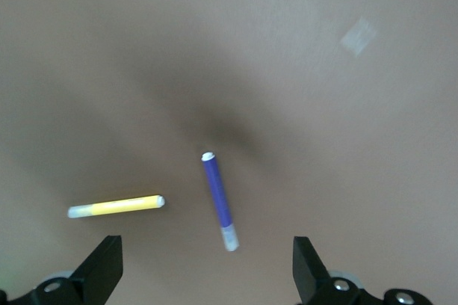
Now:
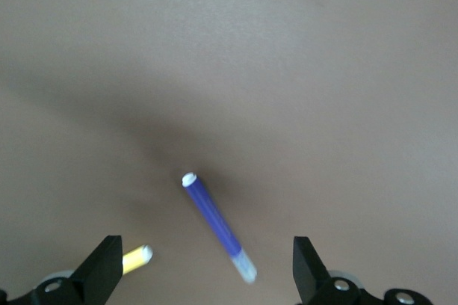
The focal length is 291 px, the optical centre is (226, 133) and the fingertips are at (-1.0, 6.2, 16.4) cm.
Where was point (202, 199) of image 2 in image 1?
[213, 175]
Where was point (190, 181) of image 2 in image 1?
[209, 158]
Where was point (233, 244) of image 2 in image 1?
[226, 217]
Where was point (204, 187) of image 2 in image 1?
[217, 167]
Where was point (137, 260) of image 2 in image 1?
[153, 204]
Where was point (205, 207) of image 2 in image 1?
[213, 181]
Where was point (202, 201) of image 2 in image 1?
[212, 175]
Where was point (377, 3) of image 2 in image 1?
[403, 63]
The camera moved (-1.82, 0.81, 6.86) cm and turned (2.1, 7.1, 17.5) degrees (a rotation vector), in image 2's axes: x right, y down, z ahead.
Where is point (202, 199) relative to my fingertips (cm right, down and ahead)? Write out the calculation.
Same point in image 1: (213, 175)
Lens distortion: small, but there's too little parallax to triangulate reliably
Estimated depth ≈ 27.4 cm
Right of the camera = (x - centre x) · depth / focal length = (202 - 226) · 27.4 / 291 = -2.3 cm
Down from the camera = (y - centre y) · depth / focal length = (199 - 133) · 27.4 / 291 = 6.2 cm
Offset = (right, down, depth) - fingertips = (-2.3, 6.2, 27.4) - (-1.0, 6.2, 16.4) = (-1.3, 0.0, 11.0) cm
Would the fingertips close on that exact spot? no
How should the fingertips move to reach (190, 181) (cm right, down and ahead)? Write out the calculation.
Same point in image 1: (209, 158)
Lens distortion: small
With the camera's turn undone = (209, 158) rotated by (-2.1, -7.1, -17.5) degrees = (183, 179)
Parallax in x = 183 - 190 = -7 px, too small to triangulate
Estimated depth ≈ 26.8 cm
Right of the camera = (x - centre x) · depth / focal length = (190 - 226) · 26.8 / 291 = -3.3 cm
Down from the camera = (y - centre y) · depth / focal length = (181 - 133) · 26.8 / 291 = 4.4 cm
Offset = (right, down, depth) - fingertips = (-3.3, 4.4, 26.8) - (-1.0, 6.2, 16.4) = (-2.3, -1.8, 10.4) cm
Would the fingertips close on that exact spot? no
